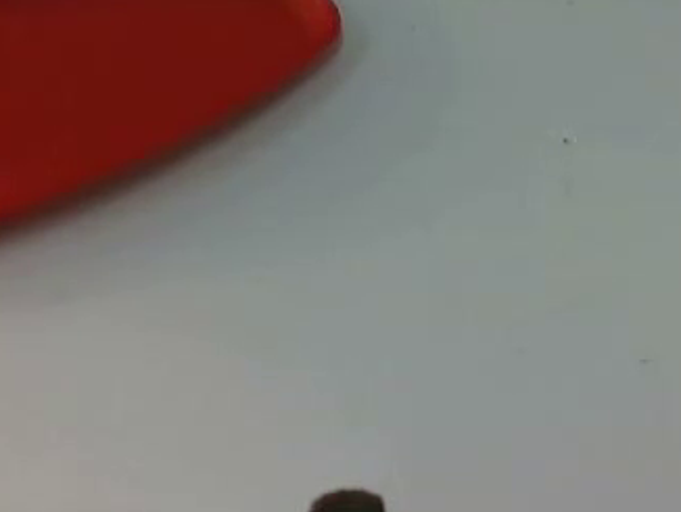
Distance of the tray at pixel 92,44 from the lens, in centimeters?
About 58.5 centimeters.
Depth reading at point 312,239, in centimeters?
Close to 50.2 centimeters.
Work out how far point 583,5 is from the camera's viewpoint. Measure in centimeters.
That's 57.3 centimeters.
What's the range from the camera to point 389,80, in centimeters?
Point 389,80 sits about 55.4 centimeters away.
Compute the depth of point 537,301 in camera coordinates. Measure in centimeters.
Maybe 47.2 centimeters.
